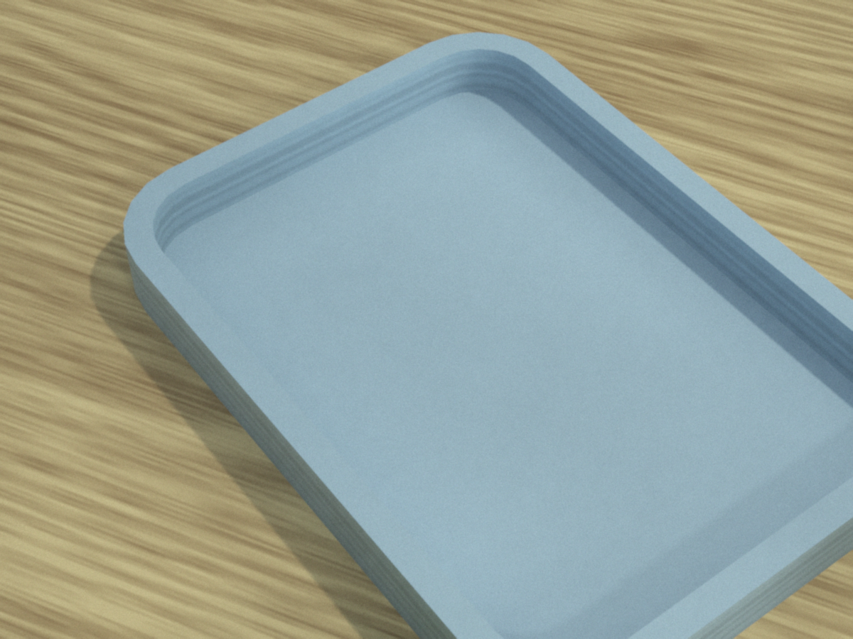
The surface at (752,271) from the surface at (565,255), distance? approximately 4.8 cm
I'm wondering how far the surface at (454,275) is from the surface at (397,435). approximately 5.3 cm
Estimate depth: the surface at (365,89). approximately 42.4 cm
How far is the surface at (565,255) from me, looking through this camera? approximately 40.5 cm
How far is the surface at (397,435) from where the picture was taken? approximately 36.7 cm
